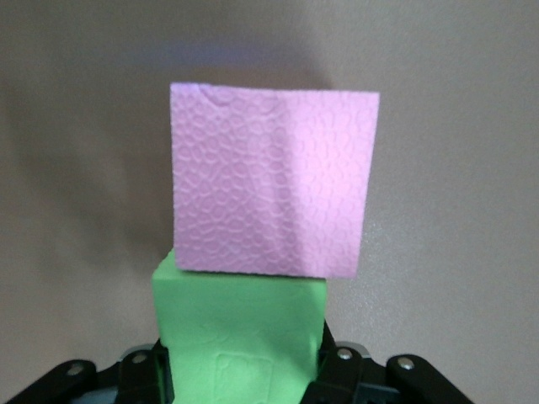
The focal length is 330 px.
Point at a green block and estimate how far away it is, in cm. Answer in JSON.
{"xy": [240, 334], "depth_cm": 11.5}
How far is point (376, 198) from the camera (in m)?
0.163
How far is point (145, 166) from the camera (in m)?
0.162
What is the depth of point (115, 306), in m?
0.183
